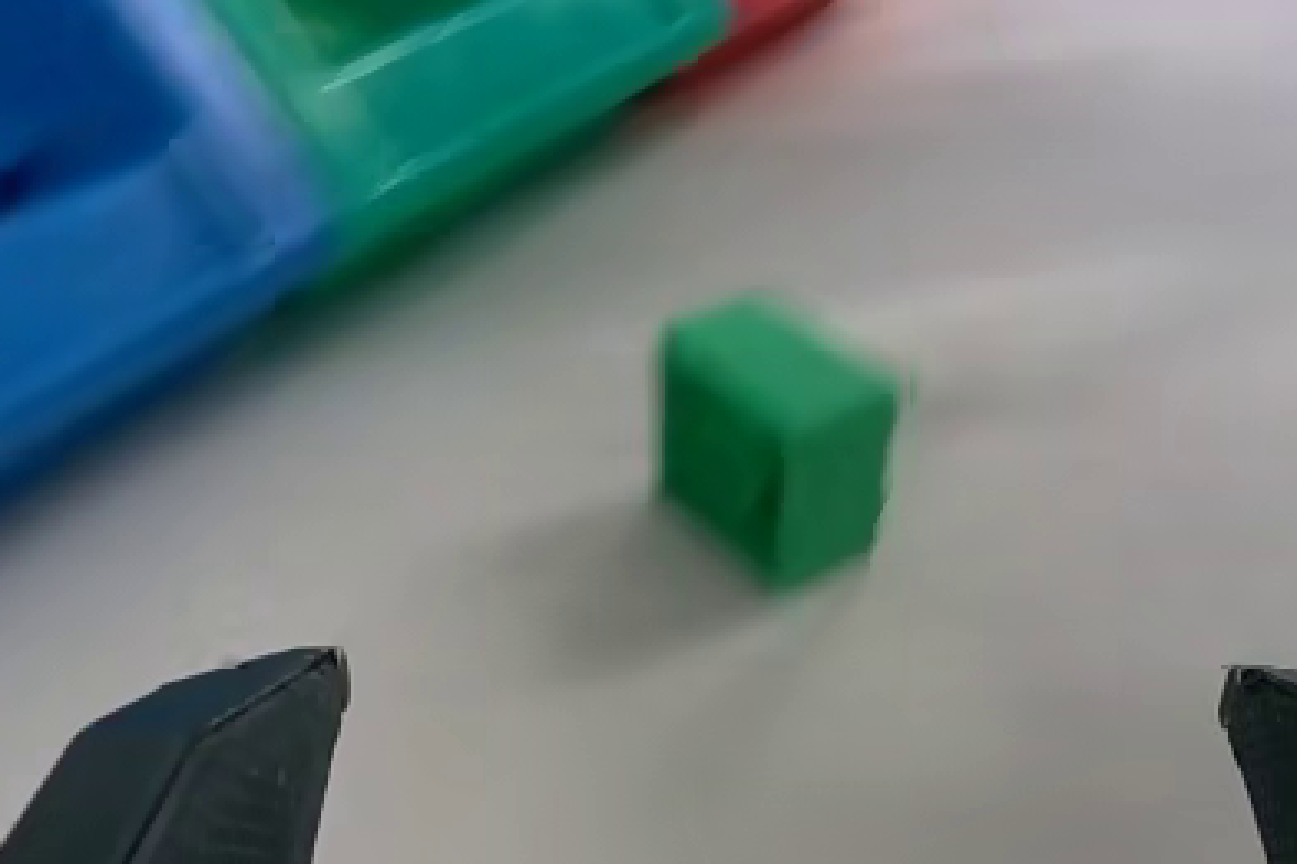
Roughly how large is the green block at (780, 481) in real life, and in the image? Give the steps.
Actual span ≈ 3.9 cm
Endpoints: (780, 309), (780, 584)
Span in pixels = 584 - 309 = 275 px
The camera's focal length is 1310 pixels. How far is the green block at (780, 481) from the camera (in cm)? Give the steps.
Depth = focal length · actual span / span in pixels = 1310 · 3.9 / 275 = 18.6 cm
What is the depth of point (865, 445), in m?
0.17
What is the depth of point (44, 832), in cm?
6.7
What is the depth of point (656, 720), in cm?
17.0
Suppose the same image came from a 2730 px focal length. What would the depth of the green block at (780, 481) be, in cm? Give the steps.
Depth = focal length · actual span / span in pixels = 2730 · 3.9 / 275 = 38.7 cm
